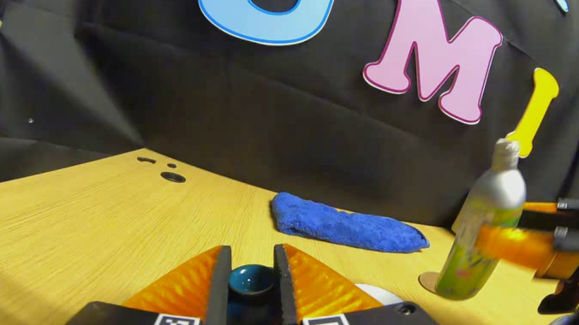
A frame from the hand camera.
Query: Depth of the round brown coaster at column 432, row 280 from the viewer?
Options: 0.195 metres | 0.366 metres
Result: 0.366 metres
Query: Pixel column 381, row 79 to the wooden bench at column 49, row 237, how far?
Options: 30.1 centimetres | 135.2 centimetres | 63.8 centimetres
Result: 63.8 centimetres
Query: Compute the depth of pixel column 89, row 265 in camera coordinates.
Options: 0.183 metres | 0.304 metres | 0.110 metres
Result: 0.183 metres
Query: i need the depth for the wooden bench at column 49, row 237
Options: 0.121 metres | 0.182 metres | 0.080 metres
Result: 0.182 metres
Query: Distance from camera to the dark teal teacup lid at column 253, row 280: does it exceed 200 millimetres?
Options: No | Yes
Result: No
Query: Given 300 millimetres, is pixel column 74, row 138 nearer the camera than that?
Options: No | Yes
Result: No
